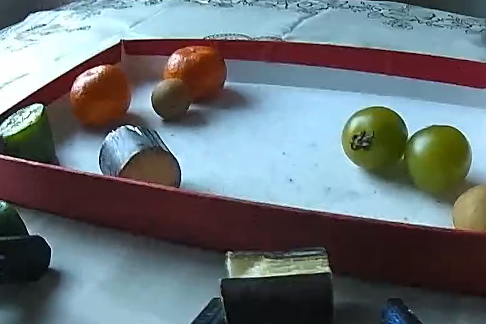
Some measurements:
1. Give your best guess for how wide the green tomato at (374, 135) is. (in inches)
1.3in
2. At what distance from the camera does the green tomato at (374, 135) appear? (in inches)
9.2in
